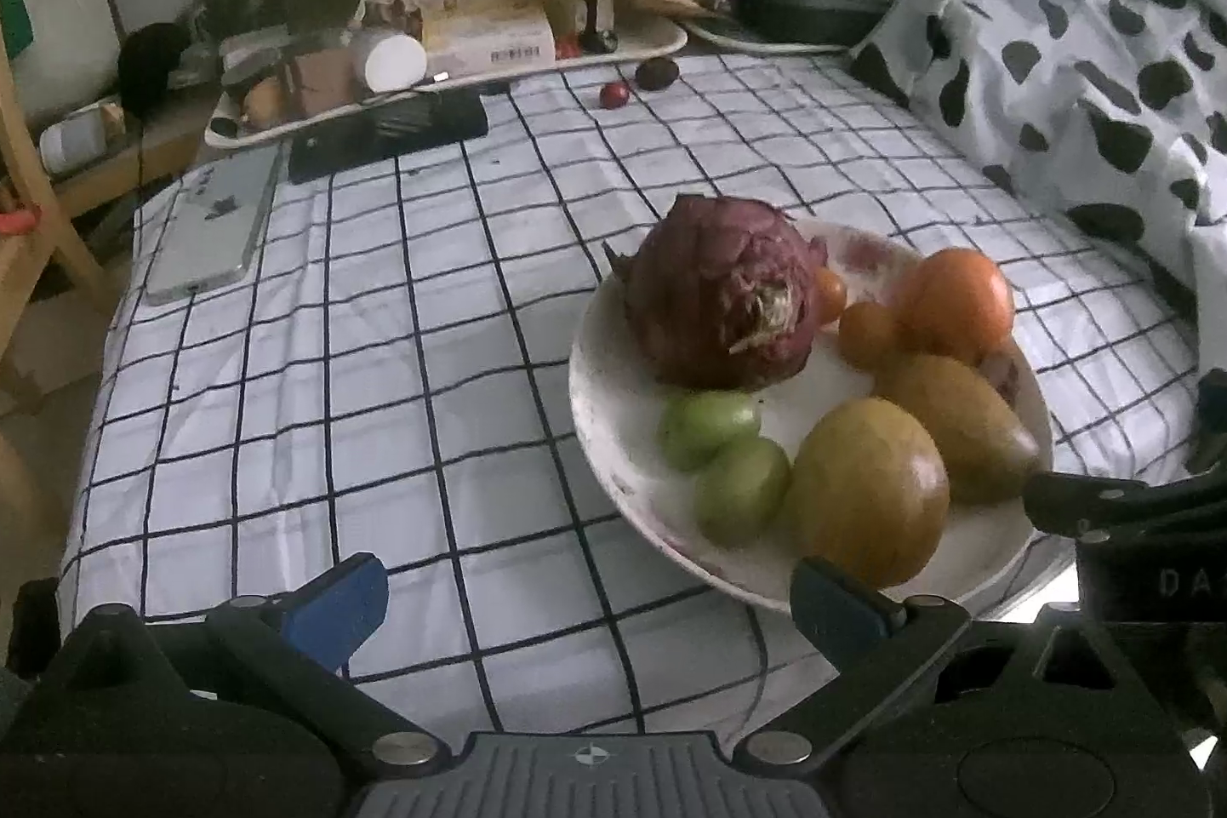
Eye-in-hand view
Prompt: With fingers that open to 10 cm, is the dark red dragon fruit @ <720, 284> narrow enough for the gripper to close around it?
Response: Yep

Prompt: How far should the dark red dragon fruit @ <720, 284> move left/right, up/down and forward/back, in the camera's frame, to reach where the plate @ <616, 396> is? Measure in cm.
Response: left by 3.4, down by 3.7, forward by 3.4

